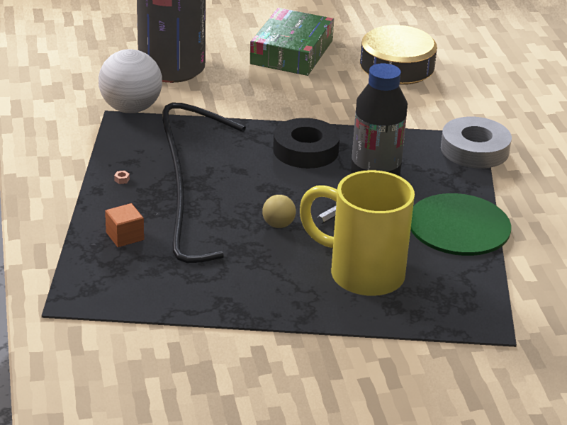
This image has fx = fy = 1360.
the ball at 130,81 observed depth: 139 cm
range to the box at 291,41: 153 cm
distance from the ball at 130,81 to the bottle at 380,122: 27 cm
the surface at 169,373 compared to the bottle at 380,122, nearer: the surface at 169,373
